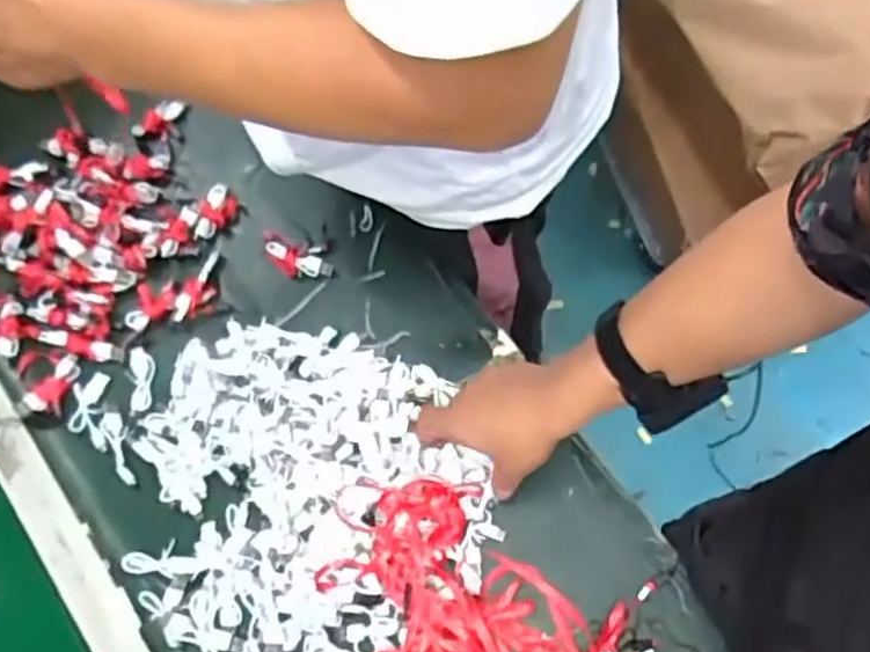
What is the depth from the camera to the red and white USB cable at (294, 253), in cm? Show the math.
Edges: (263, 248), (334, 271)
Real span across the line of sight ≈ 7.5 cm
Apparent span = √((334 - 263)² + (271 - 248)²) = 75 px
Focal length ≈ 790 px
Depth = focal length × real span / apparent span = 790 × 7.5 / 75 = 79.0 cm
